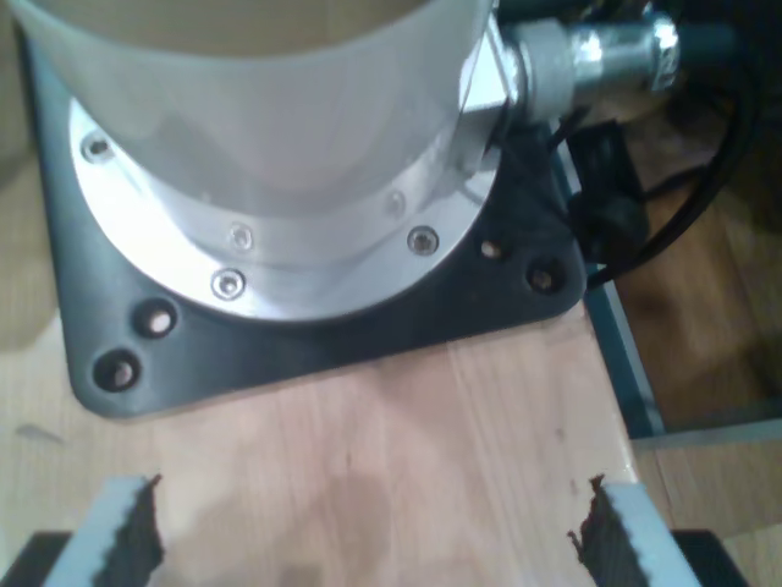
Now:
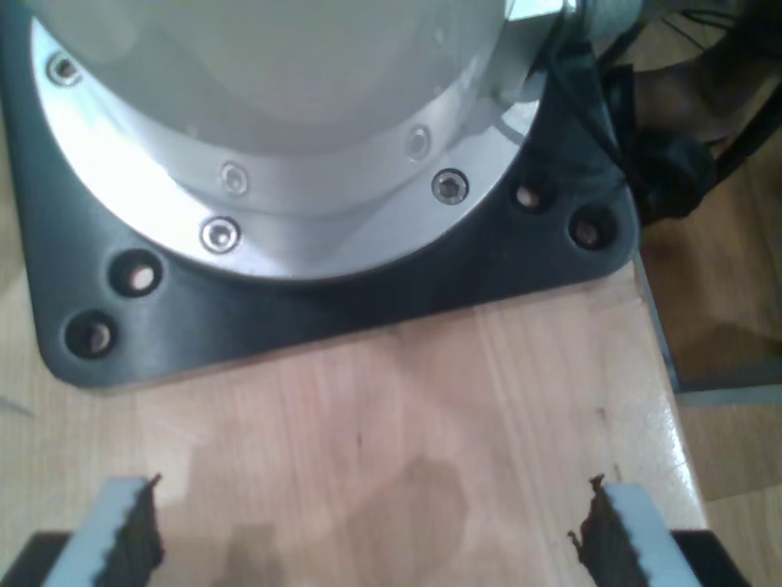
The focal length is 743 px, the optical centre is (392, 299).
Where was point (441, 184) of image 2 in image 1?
[415, 239]
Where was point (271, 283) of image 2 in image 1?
[272, 324]
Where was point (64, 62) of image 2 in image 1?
[96, 143]
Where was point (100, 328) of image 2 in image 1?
[124, 365]
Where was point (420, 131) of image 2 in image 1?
[396, 195]
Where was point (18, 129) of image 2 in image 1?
[55, 196]
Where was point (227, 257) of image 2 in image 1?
[234, 303]
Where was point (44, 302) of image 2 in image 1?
[76, 344]
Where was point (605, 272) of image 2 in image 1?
[558, 311]
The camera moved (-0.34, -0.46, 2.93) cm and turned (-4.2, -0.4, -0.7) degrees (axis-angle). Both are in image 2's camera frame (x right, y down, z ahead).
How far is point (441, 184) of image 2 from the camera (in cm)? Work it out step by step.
Same point in image 1: (415, 239)
Lens distortion: small
Without the rotation = (415, 239) rotated by (4.2, 0.4, 0.7) degrees = (421, 184)
Disparity in x = 421 − 441 = -20 px
Pixels from centre = 421 − 392 = 29 px
Depth = (focal length × move right − pixels from centre × move ahead) / disparity = (743 × (-0.34) − 29 × 2.93) / (-20) = (-252.62 − 84.97) / (-20) = -337.59 / (-20) = 16.9 cm
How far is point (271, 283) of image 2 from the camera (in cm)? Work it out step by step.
Same point in image 1: (272, 324)
Lens distortion: small
Without the rotation = (272, 324) rotated by (4.2, 0.4, 0.7) degrees = (277, 268)
Disparity in y = 268 − 283 = -15 px
Pixels from centre = 268 − 299 = -31 px
Depth = (focal length × move down − pixels from centre × move ahead) / disparity = (743 × (-0.46) − (-31) × 2.93) / (-15) = (-341.78 − (-90.83)) / (-15) = -250.95 / (-15) = 16.7 cm
